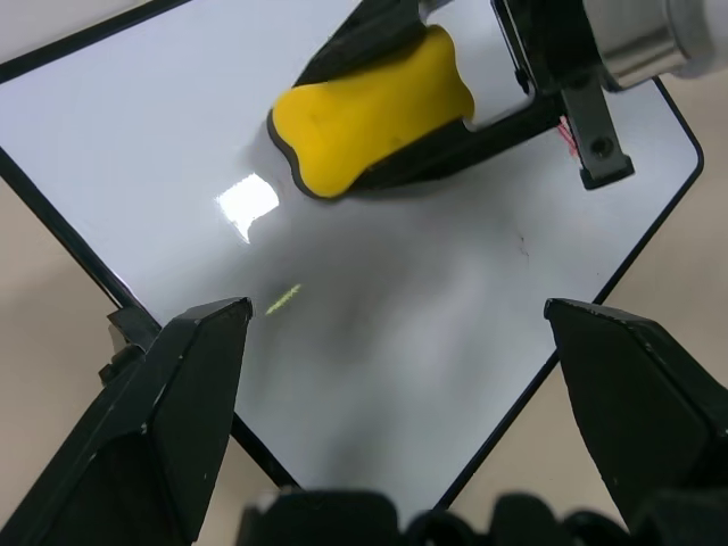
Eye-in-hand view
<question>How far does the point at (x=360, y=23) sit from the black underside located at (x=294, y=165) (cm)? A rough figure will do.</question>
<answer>About 5 cm, straight-line.</answer>
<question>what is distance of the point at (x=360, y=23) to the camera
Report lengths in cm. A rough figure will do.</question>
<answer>I'd say 13 cm.</answer>
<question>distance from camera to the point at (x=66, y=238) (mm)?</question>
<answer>Maybe 119 mm.</answer>
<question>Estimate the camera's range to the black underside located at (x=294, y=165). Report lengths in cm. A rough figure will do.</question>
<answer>It's about 15 cm away.</answer>
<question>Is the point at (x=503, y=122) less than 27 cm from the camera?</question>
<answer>yes</answer>
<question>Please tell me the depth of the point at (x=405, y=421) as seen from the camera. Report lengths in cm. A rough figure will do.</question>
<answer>Its depth is about 16 cm.</answer>
